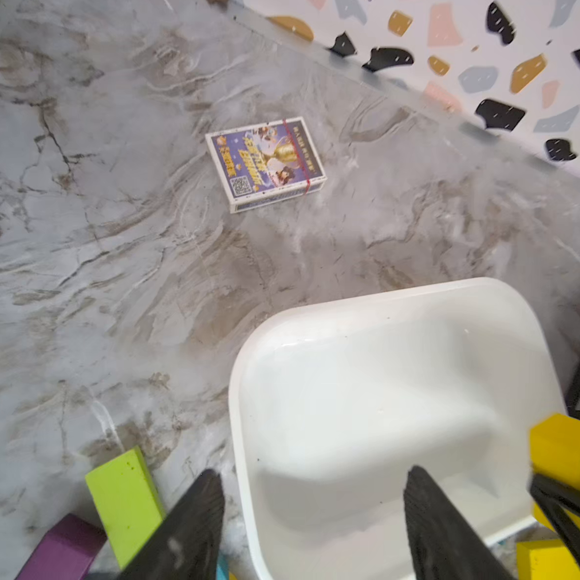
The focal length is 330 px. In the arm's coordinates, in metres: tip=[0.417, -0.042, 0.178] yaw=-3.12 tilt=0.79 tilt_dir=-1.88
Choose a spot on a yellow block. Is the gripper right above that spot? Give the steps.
Yellow block: at (122, 488)
Going straight down, the gripper lands at: (247, 430)
Gap right in the image: about -0.076 m
Gap up in the image: about -0.028 m
Image right, in the arm's axes = (cos(yaw), sin(yaw)) = (cos(-3.12), sin(-3.12)) = (-1.000, -0.022)
Image up, in the arm's axes = (-sin(yaw), cos(yaw)) = (0.022, -1.000)
Move = gap right * image right + gap up * image up = -0.076 * (-1.000, -0.022) + (-0.028) * (0.022, -1.000) = (0.075, 0.030) m
New position = tip + move = (0.417, -0.042) + (0.075, 0.030) = (0.492, -0.012) m
Distance to move = sqrt(0.075^2 + 0.030^2) = 0.081 m
Lined up (within 0.02 m)? 0.081 >= 0.02, so no
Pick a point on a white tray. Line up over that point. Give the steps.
White tray: at (378, 384)
Going straight down, the gripper lands at: (247, 430)
Gap right in the image: about 0.103 m
Gap up in the image: about 0.030 m
Image right, in the arm's axes = (cos(yaw), sin(yaw)) = (cos(-3.12), sin(-3.12)) = (-1.000, -0.022)
Image up, in the arm's axes = (-sin(yaw), cos(yaw)) = (0.022, -1.000)
Move = gap right * image right + gap up * image up = 0.103 * (-1.000, -0.022) + 0.030 * (0.022, -1.000) = (-0.102, -0.032) m
New position = tip + move = (0.417, -0.042) + (-0.102, -0.032) = (0.315, -0.074) m
Distance to move = sqrt((-0.102)^2 + (-0.032)^2) = 0.107 m
Lined up before the move (within 0.02 m)? 0.107 >= 0.02, so no
